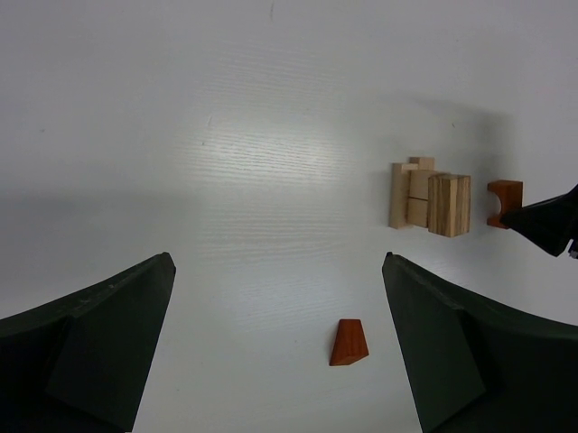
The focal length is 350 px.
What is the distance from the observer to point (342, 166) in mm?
373

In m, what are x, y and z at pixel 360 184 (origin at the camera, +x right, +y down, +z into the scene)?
(0.075, -0.035, 0.386)

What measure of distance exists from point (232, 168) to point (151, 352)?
0.722ft

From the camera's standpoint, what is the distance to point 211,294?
33.8cm

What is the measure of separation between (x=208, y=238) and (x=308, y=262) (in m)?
0.111

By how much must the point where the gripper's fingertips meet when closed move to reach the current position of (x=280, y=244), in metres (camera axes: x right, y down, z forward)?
(-0.005, 0.010, 0.209)

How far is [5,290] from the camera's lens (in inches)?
10.54

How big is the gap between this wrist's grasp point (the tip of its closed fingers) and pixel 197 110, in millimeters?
203

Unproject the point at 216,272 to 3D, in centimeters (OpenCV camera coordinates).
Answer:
(-7.2, 5.3, 33.6)

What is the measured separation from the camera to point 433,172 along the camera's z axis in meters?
0.376

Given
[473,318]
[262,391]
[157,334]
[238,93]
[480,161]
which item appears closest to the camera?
[473,318]

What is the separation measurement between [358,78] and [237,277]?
9.27 inches

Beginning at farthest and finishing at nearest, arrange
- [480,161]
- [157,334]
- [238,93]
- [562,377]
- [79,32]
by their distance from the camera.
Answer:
[480,161]
[238,93]
[79,32]
[157,334]
[562,377]

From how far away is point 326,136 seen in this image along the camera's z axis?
14.13 inches

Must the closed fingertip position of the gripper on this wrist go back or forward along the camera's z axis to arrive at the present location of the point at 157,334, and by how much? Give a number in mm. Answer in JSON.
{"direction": "back", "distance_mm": 18}

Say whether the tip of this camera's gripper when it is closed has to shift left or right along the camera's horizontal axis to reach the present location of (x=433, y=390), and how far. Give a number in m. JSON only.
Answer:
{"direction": "right", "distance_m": 0.045}

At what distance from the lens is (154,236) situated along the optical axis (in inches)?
12.07

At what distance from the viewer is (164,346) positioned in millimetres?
328

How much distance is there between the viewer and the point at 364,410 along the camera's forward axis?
45.1cm

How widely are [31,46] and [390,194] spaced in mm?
350

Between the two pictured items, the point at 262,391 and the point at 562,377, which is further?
the point at 262,391

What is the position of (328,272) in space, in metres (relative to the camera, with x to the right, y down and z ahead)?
(0.039, 0.062, 0.390)

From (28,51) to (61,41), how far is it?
0.023 m

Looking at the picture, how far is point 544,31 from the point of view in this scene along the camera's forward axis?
0.468 metres

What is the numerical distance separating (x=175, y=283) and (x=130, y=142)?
5.08 inches

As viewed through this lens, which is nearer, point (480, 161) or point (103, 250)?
point (103, 250)
